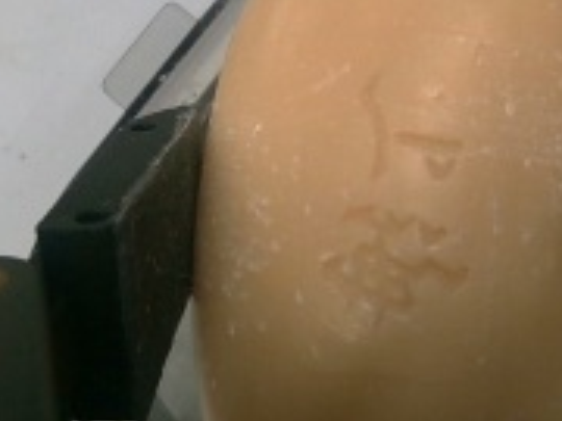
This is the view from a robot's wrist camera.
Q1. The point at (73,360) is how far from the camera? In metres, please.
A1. Around 0.08 metres.

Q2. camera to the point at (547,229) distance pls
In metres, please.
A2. Around 0.08 metres.

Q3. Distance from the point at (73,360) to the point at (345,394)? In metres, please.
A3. Around 0.03 metres.

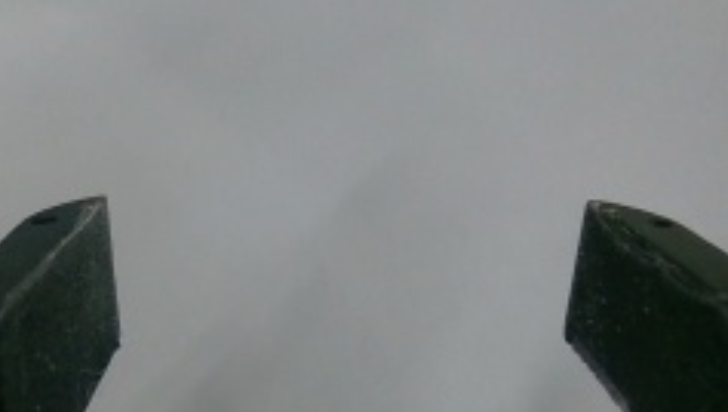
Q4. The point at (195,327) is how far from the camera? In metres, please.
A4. Around 0.15 metres.

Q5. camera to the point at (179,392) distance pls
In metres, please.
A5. Around 0.15 metres.

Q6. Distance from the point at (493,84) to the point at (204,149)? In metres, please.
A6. Around 0.08 metres.

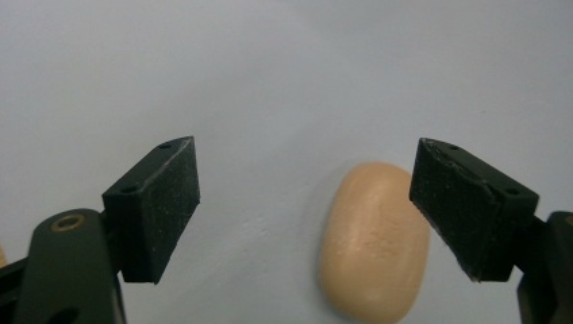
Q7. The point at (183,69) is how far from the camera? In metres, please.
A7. Around 0.23 metres.

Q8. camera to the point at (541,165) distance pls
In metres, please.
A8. Around 0.21 metres.

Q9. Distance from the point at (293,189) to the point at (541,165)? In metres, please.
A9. Around 0.18 metres.

